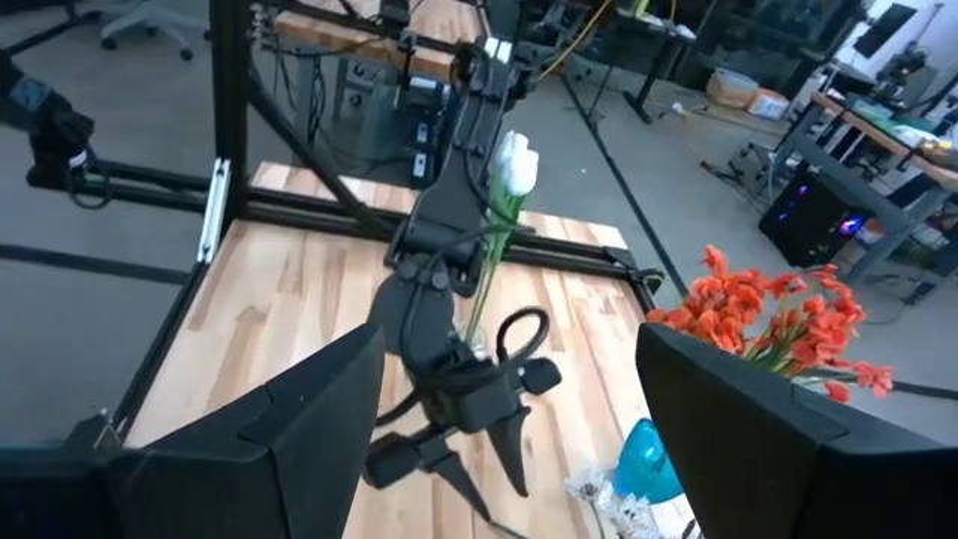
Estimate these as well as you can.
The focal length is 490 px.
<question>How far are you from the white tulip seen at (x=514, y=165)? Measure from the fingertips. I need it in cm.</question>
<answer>Something like 36.2 cm.</answer>
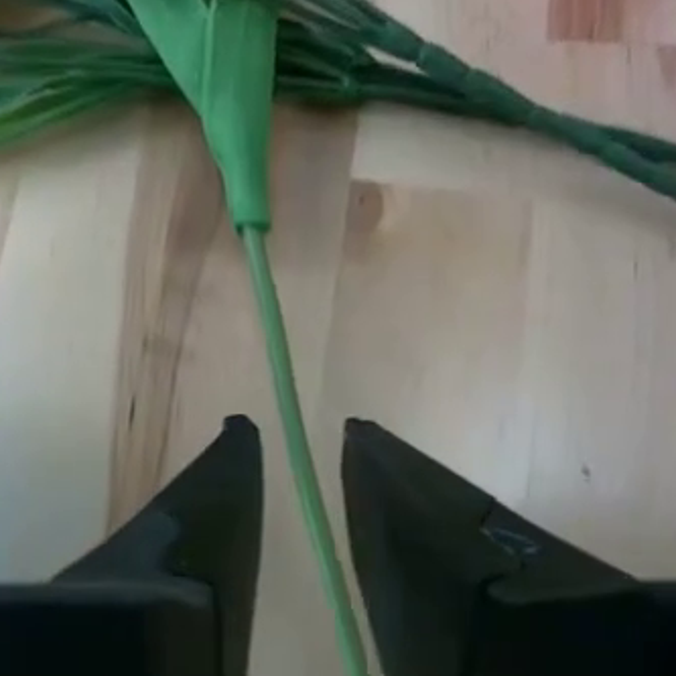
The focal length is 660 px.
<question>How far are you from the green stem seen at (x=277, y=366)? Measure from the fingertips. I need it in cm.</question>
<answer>Something like 4.2 cm.</answer>
